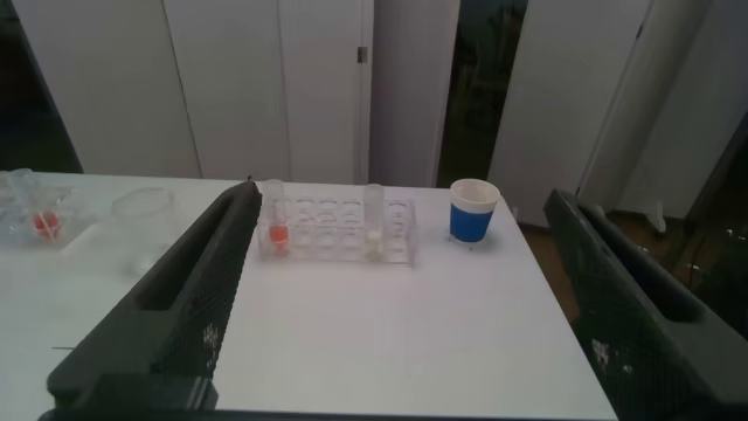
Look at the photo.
(1) Determine whether the blue cup located at column 476, row 194 is narrower than 10 cm.
Solution: Yes
(2) Tell me how far into the scene the blue cup located at column 476, row 194 sits, measured from the camera. In centimeters, please. Number only.
Solution: 60.9
(3) wondering how long the blue cup located at column 476, row 194 is
In centimeters, please. Number only.
Solution: 10.3
